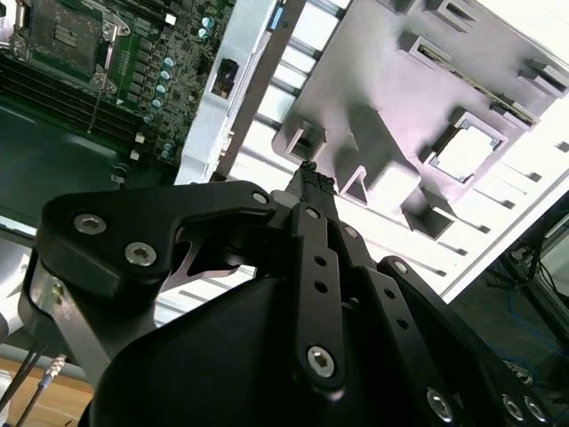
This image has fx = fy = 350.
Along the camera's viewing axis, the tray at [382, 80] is 33.6 cm out.
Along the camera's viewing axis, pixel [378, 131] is 30.0 cm out.
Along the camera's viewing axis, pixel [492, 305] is 158.4 cm out.
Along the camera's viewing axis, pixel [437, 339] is 9.8 cm out.
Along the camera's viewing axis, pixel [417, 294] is 10.7 cm out.
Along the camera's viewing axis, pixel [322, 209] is 13.3 cm out.
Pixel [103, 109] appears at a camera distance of 34.5 cm.
